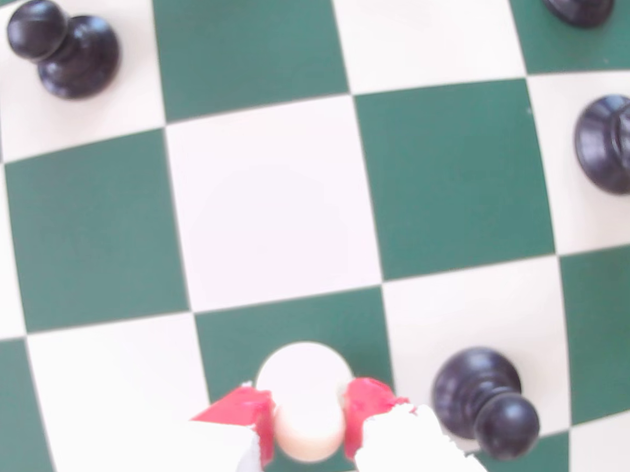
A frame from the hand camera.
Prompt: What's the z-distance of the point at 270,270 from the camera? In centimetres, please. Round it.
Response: 13cm

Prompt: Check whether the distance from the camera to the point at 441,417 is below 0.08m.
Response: no

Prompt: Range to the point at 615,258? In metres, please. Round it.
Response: 0.13m

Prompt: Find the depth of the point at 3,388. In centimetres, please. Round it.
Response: 13cm

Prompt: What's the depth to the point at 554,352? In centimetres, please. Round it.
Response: 13cm

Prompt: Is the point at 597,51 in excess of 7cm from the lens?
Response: yes

